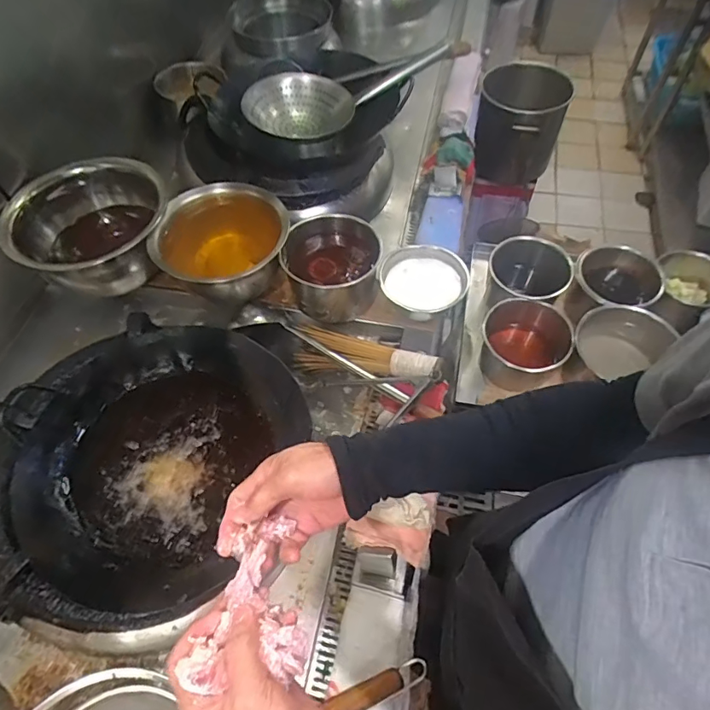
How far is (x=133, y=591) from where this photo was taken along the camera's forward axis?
26.01 inches

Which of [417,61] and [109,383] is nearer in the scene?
[109,383]

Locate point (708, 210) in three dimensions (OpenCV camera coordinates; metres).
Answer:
(1.188, -0.486, 1.605)

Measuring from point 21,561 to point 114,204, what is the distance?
710 millimetres

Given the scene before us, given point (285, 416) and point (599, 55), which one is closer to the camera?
point (285, 416)

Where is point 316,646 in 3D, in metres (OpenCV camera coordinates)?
(-0.060, 0.449, 0.736)

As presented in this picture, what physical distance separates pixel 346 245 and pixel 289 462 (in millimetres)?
657

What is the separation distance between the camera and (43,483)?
2.388 feet

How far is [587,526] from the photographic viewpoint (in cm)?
33.9

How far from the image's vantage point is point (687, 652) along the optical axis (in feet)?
0.738

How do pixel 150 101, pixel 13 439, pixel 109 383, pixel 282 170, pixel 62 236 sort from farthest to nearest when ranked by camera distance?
pixel 150 101
pixel 282 170
pixel 62 236
pixel 109 383
pixel 13 439

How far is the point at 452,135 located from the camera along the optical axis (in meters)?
1.198

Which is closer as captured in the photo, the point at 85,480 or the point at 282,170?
the point at 85,480

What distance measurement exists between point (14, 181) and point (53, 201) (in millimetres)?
161

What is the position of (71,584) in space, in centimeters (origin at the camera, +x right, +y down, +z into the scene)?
(-38.6, 31.3, 65.1)

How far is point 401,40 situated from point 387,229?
3.231ft

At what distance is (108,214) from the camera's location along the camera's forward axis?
1.071 meters

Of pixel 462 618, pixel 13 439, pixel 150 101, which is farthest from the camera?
pixel 150 101

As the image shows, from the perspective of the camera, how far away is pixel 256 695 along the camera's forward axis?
353 mm

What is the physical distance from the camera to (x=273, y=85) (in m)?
1.133

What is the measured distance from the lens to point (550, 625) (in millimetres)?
336

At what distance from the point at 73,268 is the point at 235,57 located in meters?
0.980

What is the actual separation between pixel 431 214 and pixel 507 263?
0.687 feet
